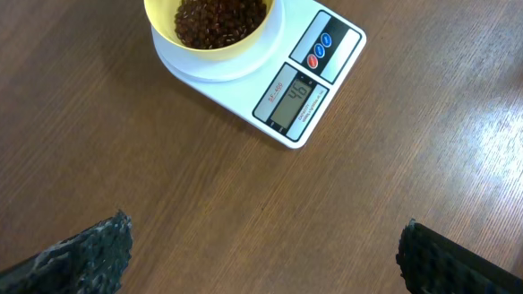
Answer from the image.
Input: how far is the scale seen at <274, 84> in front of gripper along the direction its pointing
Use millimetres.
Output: Estimated 224 millimetres.
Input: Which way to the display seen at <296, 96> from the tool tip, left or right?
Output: Right, no doubt.
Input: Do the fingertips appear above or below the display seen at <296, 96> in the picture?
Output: In the picture, the fingertips are below the display seen at <296, 96>.
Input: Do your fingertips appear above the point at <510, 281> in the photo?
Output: Yes.
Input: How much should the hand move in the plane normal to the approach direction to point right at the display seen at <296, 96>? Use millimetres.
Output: It's 28 millimetres right and 27 millimetres down in the gripper's frame.
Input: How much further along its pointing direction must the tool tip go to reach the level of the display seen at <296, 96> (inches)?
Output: Approx. 8.6 inches.
